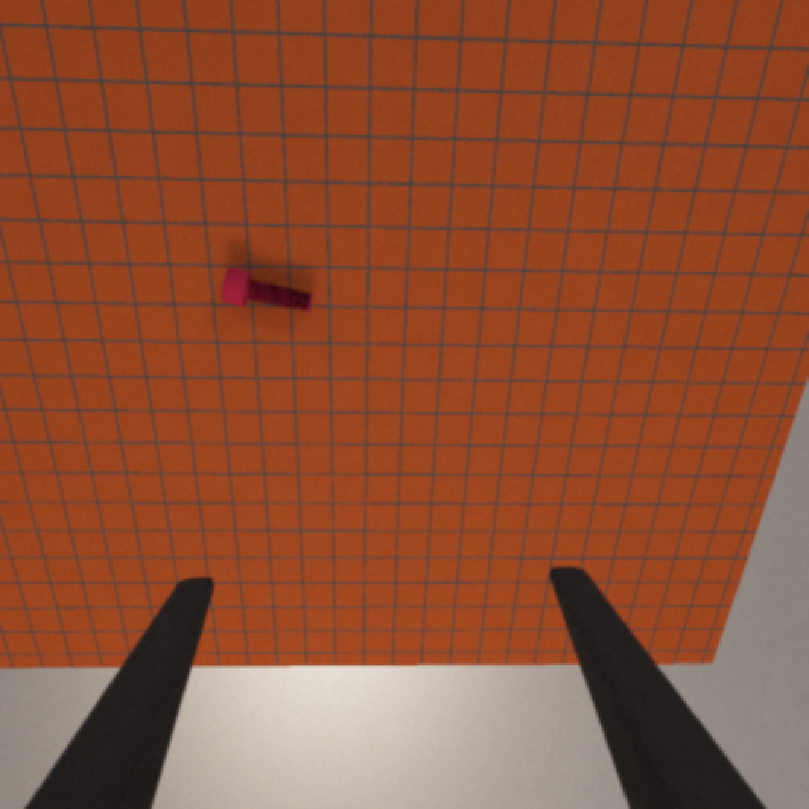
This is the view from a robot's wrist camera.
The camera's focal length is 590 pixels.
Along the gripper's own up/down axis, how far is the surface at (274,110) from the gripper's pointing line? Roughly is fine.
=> up: 4 inches
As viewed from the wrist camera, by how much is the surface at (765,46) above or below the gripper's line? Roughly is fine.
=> up: 4 inches
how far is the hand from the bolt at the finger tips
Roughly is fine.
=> approximately 7 inches
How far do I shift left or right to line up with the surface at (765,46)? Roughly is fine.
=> right: 6 inches
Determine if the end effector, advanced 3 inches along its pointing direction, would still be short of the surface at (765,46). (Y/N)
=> Y
